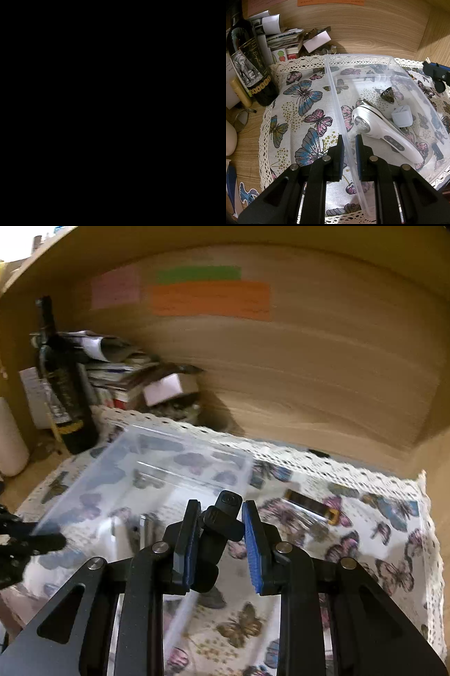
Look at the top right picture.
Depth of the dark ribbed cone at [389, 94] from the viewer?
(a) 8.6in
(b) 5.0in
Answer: a
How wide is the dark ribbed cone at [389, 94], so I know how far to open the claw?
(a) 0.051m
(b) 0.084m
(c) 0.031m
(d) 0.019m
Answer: c
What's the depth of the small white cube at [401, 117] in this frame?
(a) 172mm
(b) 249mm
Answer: a
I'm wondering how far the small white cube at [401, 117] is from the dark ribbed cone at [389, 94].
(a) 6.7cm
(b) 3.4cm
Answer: a
